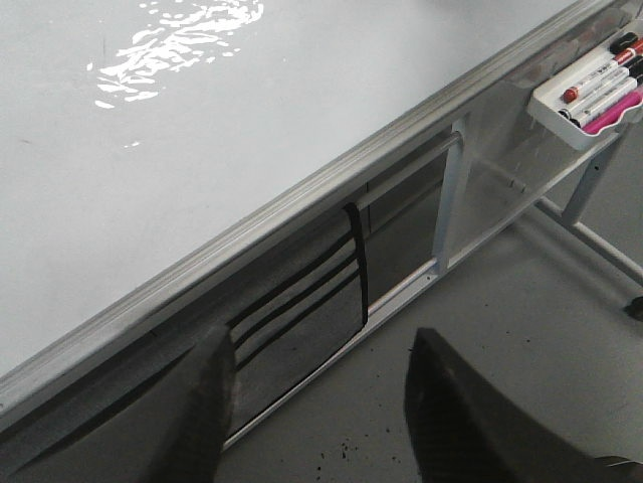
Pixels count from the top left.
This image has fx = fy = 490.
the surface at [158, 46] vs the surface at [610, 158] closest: The surface at [158, 46]
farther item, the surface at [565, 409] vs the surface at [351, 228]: The surface at [565, 409]
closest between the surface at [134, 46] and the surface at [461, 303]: The surface at [134, 46]
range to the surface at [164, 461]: 2.6 inches
